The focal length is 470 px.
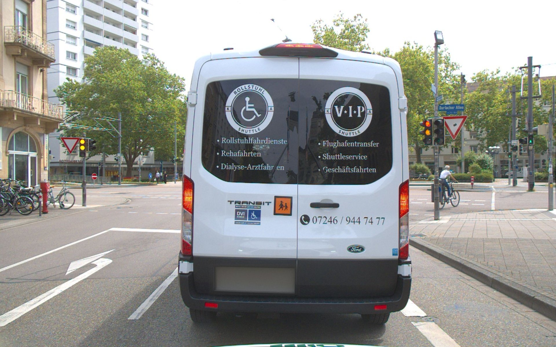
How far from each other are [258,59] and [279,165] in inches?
33.6

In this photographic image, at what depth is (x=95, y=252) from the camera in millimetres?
9314

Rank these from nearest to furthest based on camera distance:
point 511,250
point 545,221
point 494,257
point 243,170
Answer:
1. point 243,170
2. point 494,257
3. point 511,250
4. point 545,221

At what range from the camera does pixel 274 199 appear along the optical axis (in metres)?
3.75

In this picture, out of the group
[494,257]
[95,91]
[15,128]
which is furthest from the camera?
[95,91]

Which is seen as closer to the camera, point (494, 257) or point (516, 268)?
point (516, 268)

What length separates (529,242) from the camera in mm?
9081

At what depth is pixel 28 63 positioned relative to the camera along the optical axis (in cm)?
2808

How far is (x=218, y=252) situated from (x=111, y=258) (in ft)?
18.3

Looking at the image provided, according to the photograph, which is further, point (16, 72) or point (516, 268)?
point (16, 72)

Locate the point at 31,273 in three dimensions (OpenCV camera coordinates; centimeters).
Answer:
(-396, 155, 738)

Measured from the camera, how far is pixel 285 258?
12.2 feet

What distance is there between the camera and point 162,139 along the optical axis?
2952 inches

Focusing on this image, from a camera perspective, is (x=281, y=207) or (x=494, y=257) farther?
(x=494, y=257)

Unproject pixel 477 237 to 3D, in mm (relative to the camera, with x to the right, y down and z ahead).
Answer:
(4175, 1356, 9992)

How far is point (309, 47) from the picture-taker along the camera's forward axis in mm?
3795

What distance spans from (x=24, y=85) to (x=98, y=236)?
21.1 metres

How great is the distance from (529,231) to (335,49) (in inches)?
348

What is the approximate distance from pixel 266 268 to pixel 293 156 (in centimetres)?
90

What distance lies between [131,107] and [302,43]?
73.7m

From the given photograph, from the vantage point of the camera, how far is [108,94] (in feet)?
250

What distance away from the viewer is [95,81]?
75864 mm

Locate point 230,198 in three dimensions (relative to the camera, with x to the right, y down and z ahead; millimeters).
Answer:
(-419, 216, 3754)
